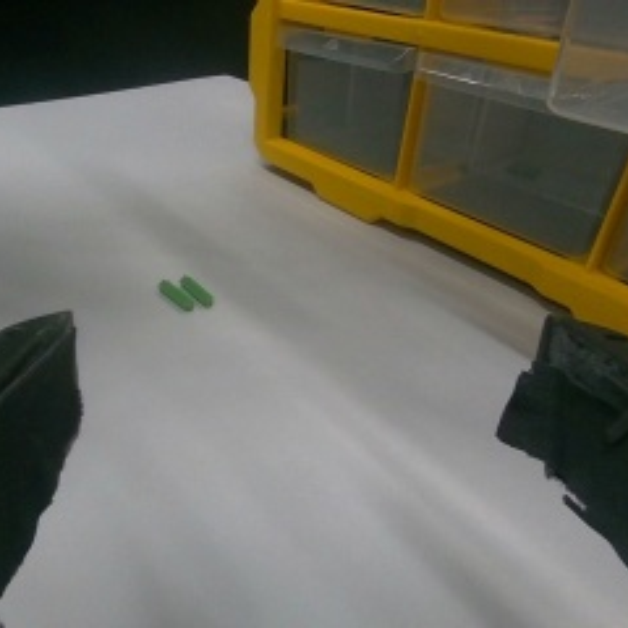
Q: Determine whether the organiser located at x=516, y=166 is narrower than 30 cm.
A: yes
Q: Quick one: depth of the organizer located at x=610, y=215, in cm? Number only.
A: 25.7
